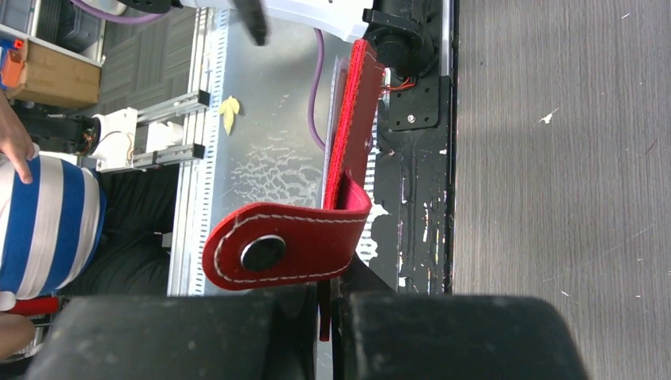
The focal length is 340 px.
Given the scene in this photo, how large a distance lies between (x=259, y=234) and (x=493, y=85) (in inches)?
17.06

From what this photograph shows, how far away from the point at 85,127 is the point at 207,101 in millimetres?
340

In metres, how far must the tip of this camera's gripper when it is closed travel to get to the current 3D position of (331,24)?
0.291

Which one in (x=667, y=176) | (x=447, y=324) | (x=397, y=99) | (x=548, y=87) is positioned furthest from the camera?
(x=397, y=99)

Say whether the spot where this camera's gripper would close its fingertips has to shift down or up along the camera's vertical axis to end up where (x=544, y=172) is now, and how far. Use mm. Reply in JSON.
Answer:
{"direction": "up", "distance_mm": 42}

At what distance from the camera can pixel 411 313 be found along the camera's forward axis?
33 mm

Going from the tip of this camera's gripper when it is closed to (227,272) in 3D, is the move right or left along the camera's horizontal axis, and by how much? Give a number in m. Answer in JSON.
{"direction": "left", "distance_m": 0.017}

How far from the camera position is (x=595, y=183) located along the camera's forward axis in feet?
1.142

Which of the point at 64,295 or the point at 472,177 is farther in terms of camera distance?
the point at 64,295

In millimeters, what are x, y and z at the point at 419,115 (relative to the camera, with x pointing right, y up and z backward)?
(118, 104, -455)

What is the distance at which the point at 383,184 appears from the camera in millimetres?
479

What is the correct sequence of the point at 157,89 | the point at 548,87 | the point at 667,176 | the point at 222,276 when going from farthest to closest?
the point at 157,89
the point at 548,87
the point at 667,176
the point at 222,276

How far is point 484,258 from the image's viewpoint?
39.9cm

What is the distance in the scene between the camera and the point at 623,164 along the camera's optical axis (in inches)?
13.29

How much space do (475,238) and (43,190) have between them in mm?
971

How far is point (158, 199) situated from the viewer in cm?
96.9

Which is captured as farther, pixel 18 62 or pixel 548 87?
pixel 18 62

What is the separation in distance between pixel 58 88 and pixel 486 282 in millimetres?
3618

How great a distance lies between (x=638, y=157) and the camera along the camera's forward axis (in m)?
0.332

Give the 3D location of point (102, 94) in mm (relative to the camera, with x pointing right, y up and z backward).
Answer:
(-2043, 890, -3025)

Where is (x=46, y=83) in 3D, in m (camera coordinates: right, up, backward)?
(-2.337, 0.908, -2.775)

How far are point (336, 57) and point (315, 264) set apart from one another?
0.531 meters

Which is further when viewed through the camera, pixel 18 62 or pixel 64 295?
pixel 18 62

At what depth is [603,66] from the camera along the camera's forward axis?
357 mm

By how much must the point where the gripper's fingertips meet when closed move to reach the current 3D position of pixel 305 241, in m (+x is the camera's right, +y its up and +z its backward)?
(-0.002, 0.008, 0.077)

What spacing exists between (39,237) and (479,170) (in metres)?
0.975

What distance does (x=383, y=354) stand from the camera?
0.031 m
